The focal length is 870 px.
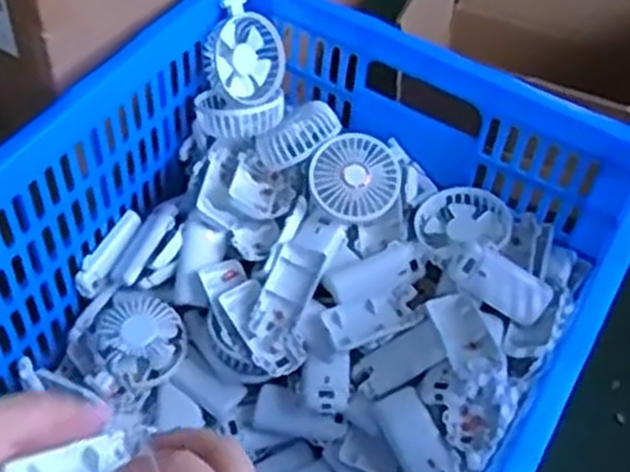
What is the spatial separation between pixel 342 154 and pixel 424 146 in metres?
0.082

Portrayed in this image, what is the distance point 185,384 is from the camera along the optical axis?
2.703 feet

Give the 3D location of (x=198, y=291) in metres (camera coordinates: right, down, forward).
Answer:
(-0.110, 0.052, 0.820)

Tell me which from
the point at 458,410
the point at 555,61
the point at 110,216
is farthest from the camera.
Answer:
the point at 555,61

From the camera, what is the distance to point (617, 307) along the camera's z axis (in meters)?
1.042

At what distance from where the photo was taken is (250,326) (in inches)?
31.41

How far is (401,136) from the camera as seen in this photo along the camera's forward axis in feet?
2.782

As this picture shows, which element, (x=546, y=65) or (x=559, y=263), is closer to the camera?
(x=559, y=263)

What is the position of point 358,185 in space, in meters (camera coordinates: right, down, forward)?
(0.041, -0.047, 0.818)

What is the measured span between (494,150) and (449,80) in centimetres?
7.8

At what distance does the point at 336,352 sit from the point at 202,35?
325 mm

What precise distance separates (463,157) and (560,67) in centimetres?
43.9

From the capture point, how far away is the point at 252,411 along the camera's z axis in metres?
0.826

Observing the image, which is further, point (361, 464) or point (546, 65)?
point (546, 65)

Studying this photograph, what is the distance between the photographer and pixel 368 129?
0.863 meters

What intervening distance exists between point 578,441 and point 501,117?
1.284 feet

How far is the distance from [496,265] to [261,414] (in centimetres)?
25.5

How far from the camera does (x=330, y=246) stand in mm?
817

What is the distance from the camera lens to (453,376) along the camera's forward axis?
0.733 metres

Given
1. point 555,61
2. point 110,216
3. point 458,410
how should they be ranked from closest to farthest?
point 458,410 < point 110,216 < point 555,61

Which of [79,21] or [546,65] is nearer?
[79,21]

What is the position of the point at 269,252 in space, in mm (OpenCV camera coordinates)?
(-43, 16, 827)

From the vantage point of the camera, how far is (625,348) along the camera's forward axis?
40.48 inches
